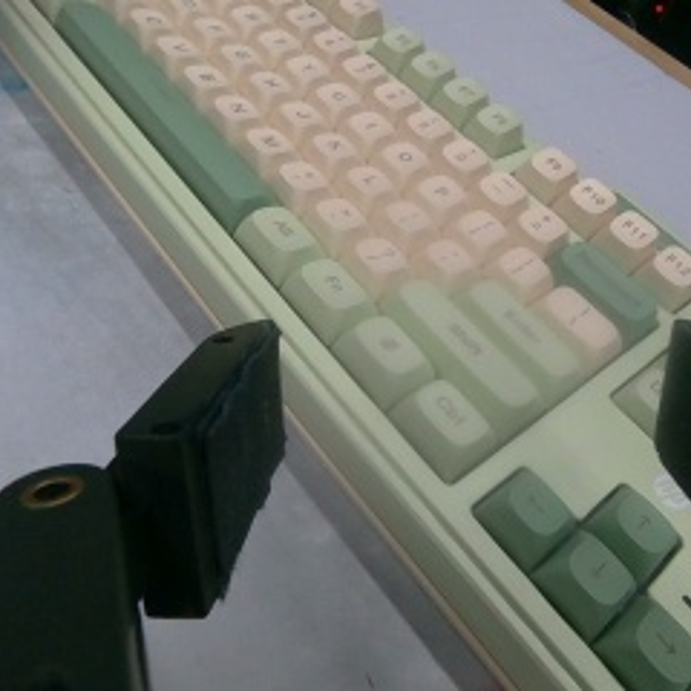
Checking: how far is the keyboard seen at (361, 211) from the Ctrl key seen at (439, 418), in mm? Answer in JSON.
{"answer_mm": 78}

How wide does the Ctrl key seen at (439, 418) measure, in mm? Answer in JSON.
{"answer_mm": 21}

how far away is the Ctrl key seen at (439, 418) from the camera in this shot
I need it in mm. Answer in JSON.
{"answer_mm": 149}

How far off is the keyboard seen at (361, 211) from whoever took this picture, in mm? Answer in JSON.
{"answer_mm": 194}

